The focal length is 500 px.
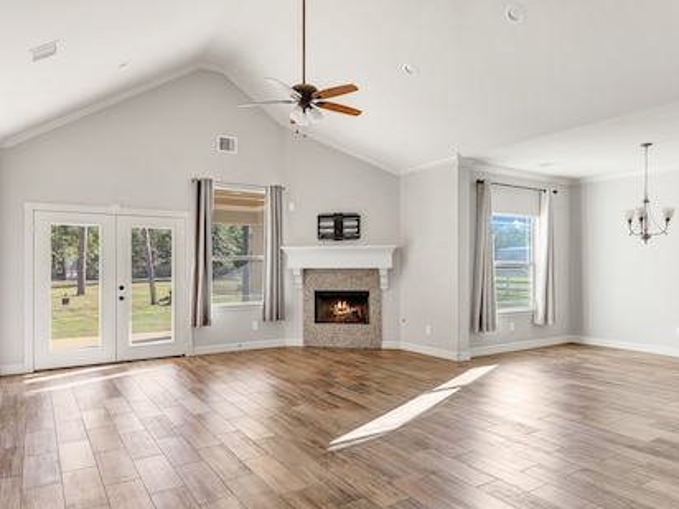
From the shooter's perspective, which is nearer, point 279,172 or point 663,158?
point 663,158

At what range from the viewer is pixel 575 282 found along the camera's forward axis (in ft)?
27.1

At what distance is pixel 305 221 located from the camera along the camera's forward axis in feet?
25.8

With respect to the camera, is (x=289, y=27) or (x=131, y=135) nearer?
(x=289, y=27)

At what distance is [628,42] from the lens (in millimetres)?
3804

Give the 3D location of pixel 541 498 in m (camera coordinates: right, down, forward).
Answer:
(1.13, 1.36, 2.73)

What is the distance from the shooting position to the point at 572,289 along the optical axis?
825 centimetres

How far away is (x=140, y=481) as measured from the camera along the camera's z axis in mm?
3096

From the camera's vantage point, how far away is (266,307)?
24.9 ft

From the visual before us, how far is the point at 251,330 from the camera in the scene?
7.64m

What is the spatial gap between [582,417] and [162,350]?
17.4ft

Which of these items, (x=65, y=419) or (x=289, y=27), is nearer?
(x=65, y=419)

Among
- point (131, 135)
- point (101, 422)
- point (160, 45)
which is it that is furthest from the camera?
point (131, 135)

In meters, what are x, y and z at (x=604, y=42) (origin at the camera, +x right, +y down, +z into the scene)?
(2.13, -1.70, 3.90)

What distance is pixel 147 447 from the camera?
3.66m

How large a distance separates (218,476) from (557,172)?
667cm

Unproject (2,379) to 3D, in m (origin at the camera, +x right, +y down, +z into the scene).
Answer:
(-3.73, 1.40, 5.81)

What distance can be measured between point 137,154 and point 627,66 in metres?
5.82

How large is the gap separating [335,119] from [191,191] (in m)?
2.27

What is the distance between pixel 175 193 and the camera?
7110mm

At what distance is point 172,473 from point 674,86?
4.87 metres

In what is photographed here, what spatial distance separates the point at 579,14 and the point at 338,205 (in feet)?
15.1

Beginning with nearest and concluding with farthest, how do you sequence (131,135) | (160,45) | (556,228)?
(160,45), (131,135), (556,228)
